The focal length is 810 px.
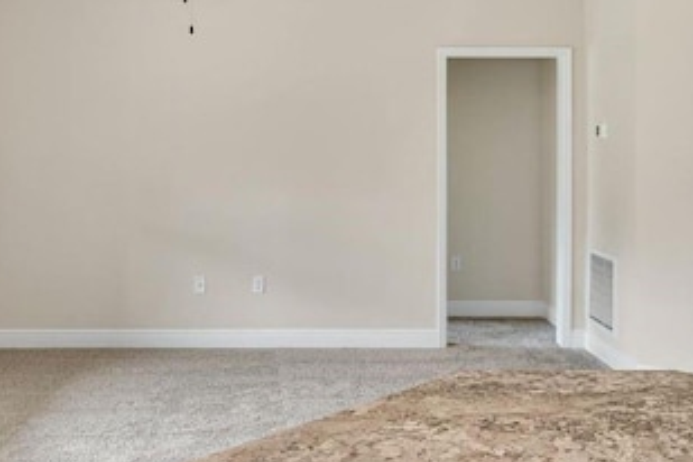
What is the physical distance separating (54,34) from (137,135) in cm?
90

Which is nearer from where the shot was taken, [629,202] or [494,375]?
[494,375]

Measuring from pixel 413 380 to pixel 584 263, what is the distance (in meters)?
1.55

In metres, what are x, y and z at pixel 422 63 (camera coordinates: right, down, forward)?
(0.53, -1.17, 5.53)

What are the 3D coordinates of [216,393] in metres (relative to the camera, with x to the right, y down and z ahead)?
(-0.75, 0.92, 4.74)

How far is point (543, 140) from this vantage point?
21.6 ft

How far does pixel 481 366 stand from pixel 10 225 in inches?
131

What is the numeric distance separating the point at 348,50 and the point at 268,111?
70 cm

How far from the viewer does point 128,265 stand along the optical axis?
5600mm

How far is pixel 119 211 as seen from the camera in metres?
5.56

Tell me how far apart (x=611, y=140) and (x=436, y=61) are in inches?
49.9

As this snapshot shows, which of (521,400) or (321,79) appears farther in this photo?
(321,79)

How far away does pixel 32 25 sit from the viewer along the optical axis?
538cm

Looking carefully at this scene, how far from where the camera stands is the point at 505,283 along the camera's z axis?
22.3 feet

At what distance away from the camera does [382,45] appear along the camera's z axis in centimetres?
551

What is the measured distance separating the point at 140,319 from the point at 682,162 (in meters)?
3.63

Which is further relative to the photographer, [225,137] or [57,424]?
[225,137]

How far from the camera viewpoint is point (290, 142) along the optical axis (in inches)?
218

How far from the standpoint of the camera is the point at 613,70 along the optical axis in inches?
199

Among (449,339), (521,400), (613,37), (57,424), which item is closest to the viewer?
(521,400)

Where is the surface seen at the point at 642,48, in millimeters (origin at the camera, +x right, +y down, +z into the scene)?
(1725, -1074, 4690)

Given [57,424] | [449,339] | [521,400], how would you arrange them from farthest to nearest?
[449,339] > [57,424] > [521,400]

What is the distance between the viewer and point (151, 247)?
5.59 metres
